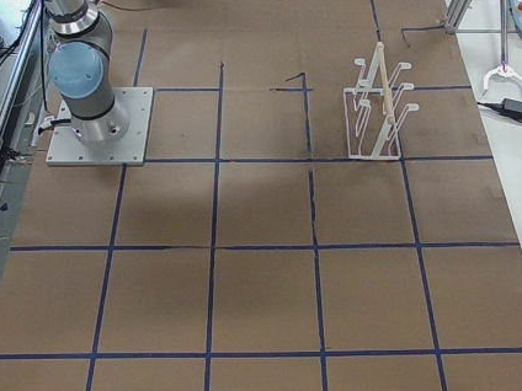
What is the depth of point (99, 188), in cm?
114.5
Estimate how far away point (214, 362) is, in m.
0.940
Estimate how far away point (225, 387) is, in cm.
91.4
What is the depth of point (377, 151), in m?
1.160
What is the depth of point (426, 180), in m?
1.147
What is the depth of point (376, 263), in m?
1.039
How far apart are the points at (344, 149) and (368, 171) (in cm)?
9.0
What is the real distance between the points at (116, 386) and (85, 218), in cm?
40.0
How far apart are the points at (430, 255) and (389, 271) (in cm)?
10.7
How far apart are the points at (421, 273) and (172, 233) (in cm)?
58.5
